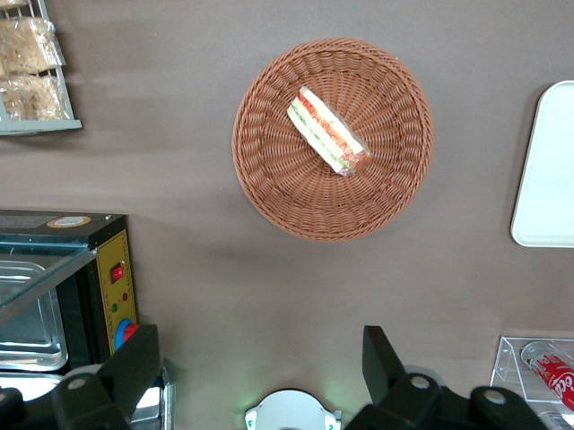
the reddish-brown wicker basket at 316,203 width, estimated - 29.0 cm.
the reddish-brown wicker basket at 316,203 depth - 58.2 cm.
